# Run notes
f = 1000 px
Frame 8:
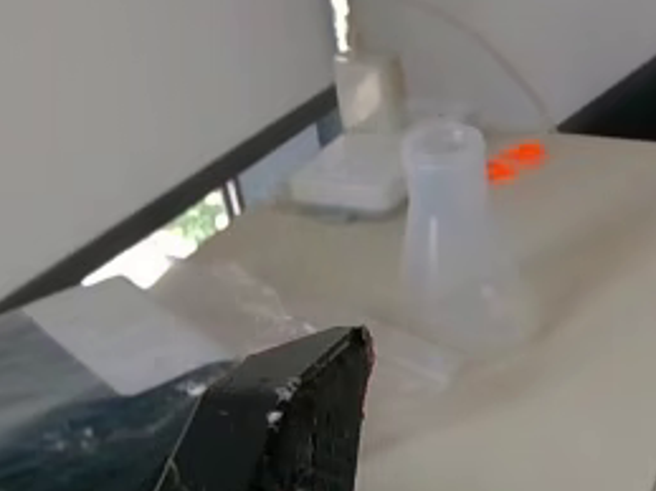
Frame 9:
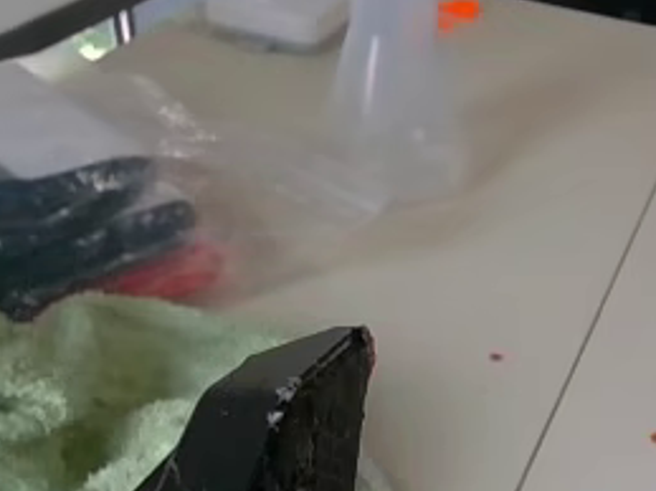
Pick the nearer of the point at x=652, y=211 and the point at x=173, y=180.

point at x=173, y=180

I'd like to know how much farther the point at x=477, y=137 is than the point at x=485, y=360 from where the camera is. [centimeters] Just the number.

18.2

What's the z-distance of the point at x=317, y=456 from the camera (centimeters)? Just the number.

8.5

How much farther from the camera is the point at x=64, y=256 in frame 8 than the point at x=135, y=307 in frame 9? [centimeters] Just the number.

50.0

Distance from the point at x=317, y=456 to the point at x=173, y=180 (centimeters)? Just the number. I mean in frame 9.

41.5

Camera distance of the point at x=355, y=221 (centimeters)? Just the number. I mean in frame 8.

77.9

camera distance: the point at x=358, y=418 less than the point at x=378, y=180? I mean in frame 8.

Yes

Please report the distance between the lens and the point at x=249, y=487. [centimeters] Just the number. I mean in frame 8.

7.0

